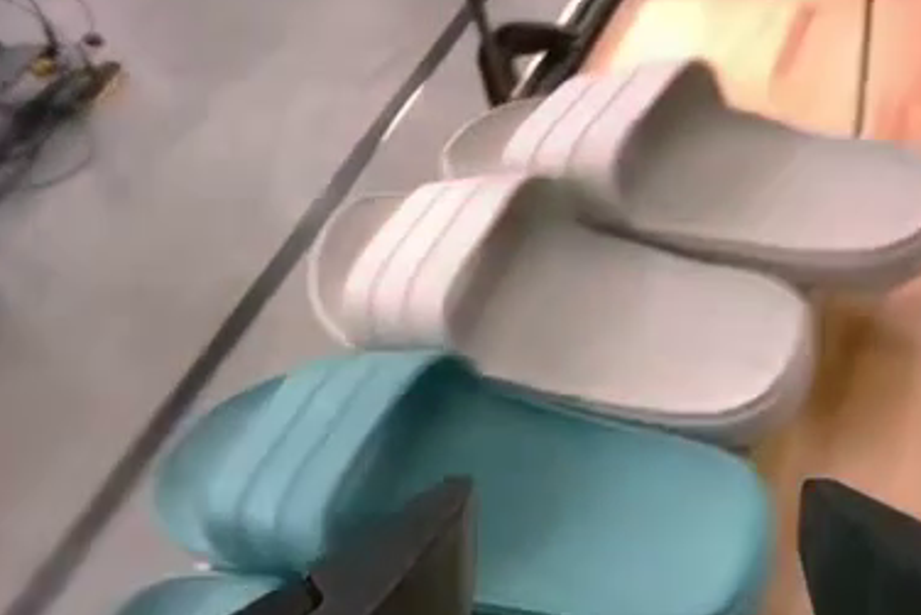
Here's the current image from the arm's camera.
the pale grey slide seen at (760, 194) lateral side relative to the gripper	right
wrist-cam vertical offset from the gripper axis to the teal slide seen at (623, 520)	down 91 mm
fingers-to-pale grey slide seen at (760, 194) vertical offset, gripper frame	up 8 mm
